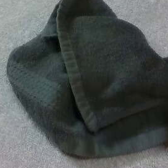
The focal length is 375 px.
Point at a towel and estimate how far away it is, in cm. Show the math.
Location: (103, 85)
Endpoints: (61, 150), (139, 30)
Span in pixels = sqrt((139 - 61)^2 + (150 - 30)^2) = 143 px
Real span: about 15.6 cm
Depth = focal length * real span / span in pixels = 375 * 15.6 / 143 = 40.9 cm
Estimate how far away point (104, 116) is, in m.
0.394
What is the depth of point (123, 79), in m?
0.395
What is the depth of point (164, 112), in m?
0.406
